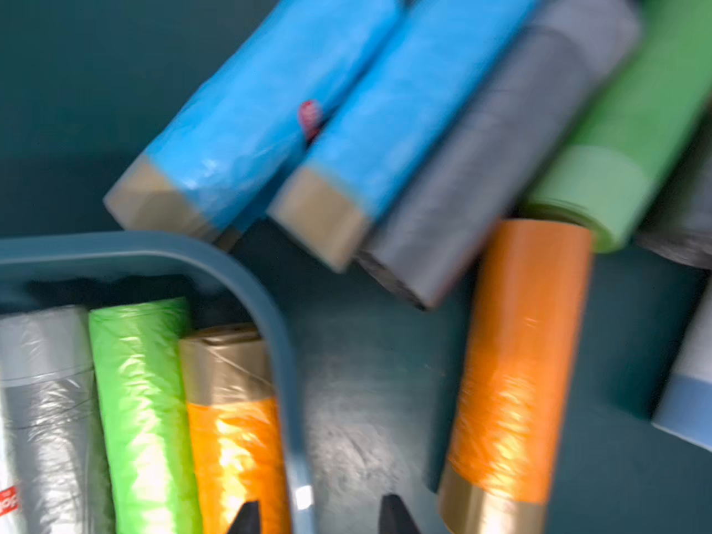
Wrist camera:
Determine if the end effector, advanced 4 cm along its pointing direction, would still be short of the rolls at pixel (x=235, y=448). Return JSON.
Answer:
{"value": true}
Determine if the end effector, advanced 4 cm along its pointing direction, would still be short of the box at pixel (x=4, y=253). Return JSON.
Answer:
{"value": true}
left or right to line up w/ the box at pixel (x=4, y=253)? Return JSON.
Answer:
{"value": "left"}
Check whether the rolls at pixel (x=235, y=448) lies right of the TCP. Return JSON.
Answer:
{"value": false}
